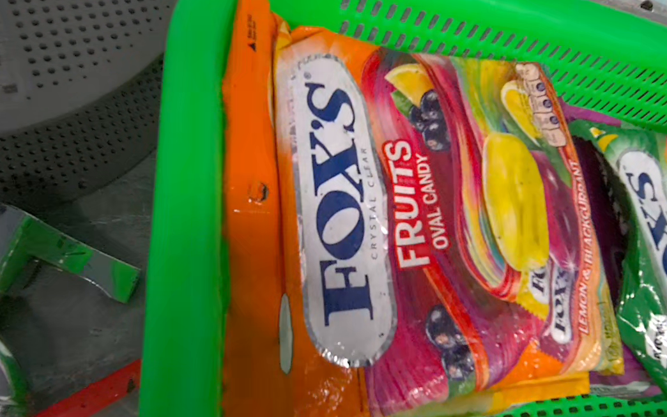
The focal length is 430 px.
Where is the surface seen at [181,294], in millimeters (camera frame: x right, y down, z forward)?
(-40, 21, 110)

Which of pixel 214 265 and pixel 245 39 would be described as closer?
pixel 214 265

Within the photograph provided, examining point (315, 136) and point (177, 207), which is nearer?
point (177, 207)

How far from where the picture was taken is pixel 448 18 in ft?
0.661

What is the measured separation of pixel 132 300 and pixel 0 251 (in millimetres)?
54

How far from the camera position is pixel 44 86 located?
0.143 m

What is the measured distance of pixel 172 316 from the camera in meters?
0.107

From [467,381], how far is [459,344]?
0.041ft

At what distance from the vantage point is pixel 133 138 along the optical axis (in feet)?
0.697

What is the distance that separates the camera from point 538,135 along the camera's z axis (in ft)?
0.631

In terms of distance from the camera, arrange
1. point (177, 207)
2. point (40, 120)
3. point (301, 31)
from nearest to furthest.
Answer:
point (177, 207)
point (40, 120)
point (301, 31)

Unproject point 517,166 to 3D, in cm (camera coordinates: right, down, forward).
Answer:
(7.4, -1.6, 17.7)

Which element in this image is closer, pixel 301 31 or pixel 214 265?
pixel 214 265

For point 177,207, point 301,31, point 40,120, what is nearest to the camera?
point 177,207

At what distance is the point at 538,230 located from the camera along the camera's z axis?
0.565 feet

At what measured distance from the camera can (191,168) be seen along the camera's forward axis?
0.401 feet

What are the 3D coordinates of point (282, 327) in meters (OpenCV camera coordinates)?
(-0.016, 0.035, 0.132)

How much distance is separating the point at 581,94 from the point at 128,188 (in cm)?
25.6

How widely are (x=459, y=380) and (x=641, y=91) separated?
220mm

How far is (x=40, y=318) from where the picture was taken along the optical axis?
17.4 centimetres

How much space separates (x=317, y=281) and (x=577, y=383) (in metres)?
0.126

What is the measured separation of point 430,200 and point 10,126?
0.144 meters

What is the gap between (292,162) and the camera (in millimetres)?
143
